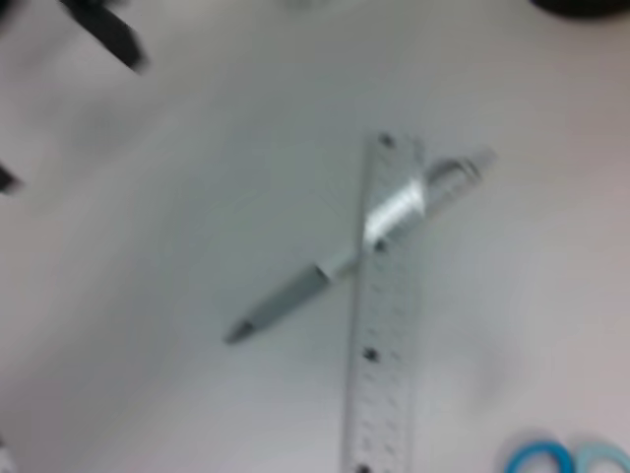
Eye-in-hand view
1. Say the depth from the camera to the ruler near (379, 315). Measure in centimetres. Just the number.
27.2
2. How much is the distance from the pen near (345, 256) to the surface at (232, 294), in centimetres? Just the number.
5.7
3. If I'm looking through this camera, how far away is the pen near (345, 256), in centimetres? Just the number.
28.1
